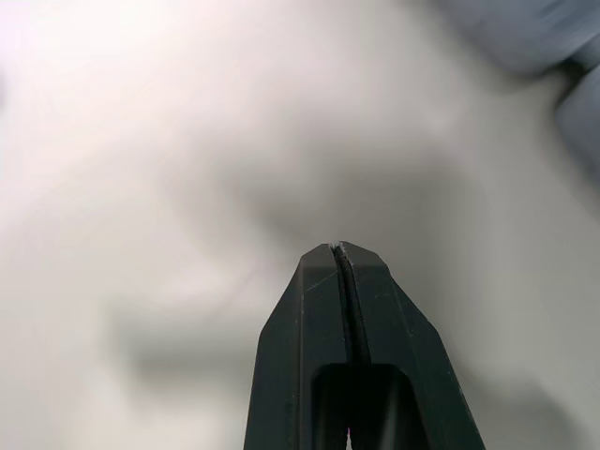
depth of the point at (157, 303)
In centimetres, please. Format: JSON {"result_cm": 9.8}
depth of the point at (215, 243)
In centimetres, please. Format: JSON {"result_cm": 10.6}
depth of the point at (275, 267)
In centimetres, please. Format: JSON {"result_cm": 10.6}
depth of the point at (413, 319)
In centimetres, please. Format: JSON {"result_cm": 6.7}
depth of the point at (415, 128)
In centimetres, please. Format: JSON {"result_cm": 12.7}
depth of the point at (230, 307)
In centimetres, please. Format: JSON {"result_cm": 10.1}
